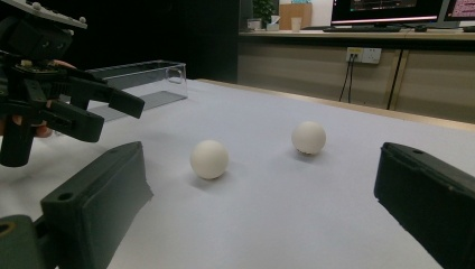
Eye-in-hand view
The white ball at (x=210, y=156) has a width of 3.7 centimeters.
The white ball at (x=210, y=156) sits 23.6 centimeters from the camera.
